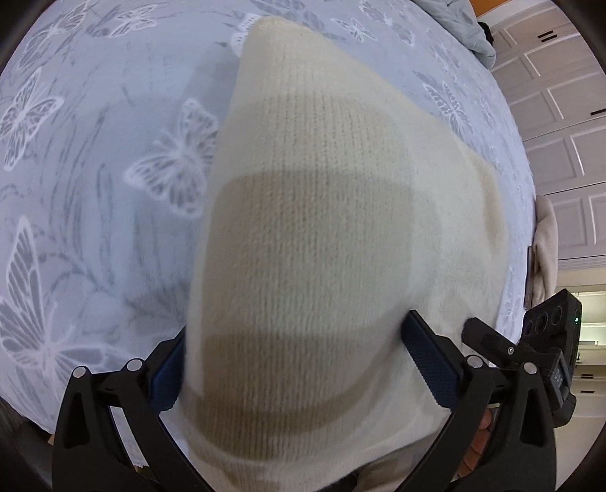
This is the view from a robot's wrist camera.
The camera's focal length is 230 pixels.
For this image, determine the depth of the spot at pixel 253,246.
Around 70 millimeters.
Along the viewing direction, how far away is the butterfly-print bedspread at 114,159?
Around 101 millimeters.
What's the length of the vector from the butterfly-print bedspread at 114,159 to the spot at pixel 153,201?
Around 43 millimeters.
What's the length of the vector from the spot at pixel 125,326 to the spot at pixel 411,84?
Around 369 millimeters.
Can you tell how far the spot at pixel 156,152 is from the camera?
Around 113 millimeters.
